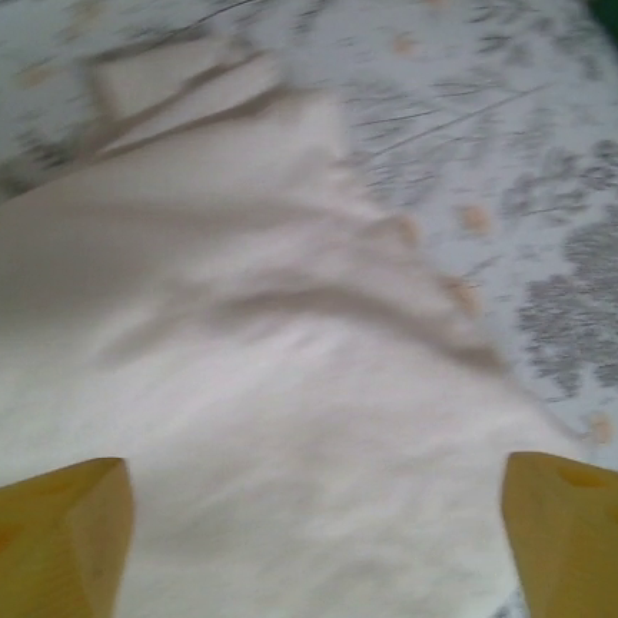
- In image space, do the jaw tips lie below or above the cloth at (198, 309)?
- Below
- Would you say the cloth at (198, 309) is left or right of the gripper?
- Left
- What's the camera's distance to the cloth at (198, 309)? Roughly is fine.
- Around 20 cm
